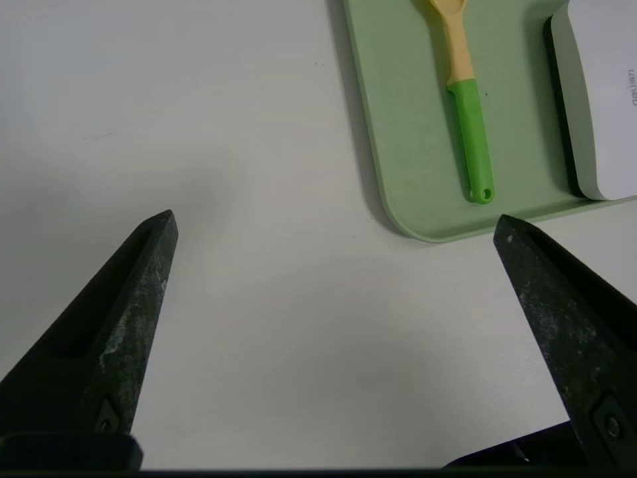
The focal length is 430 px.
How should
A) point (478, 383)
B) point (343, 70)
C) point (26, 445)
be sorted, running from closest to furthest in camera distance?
point (26, 445)
point (343, 70)
point (478, 383)

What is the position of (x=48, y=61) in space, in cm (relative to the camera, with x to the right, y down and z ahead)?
(-14.2, -9.4, 21.9)

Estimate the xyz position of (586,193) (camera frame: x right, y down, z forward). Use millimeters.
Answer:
(173, -29, 281)

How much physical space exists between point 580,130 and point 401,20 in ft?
0.428

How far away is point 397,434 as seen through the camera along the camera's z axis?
26.6cm

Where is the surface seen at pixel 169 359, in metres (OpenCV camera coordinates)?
(-0.083, 0.067, 0.233)

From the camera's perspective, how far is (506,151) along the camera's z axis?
0.923 feet

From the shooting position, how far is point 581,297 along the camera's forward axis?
9.0 centimetres

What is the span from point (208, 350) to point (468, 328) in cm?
16.3

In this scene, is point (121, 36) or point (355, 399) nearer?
point (121, 36)

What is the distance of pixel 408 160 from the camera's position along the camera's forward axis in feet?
0.866

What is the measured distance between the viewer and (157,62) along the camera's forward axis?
232 millimetres

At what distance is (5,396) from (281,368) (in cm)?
19.2

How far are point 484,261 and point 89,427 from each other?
0.843 ft

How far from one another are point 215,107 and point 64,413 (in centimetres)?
20.4

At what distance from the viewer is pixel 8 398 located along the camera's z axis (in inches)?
2.54

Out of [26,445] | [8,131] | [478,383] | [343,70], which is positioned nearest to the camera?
[26,445]

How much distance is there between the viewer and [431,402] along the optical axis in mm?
271

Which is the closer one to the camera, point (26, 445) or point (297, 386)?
point (26, 445)

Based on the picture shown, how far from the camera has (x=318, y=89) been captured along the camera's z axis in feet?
0.832

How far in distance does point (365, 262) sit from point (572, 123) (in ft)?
0.525

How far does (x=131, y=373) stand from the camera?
0.086m

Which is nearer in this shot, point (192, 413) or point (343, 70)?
point (192, 413)
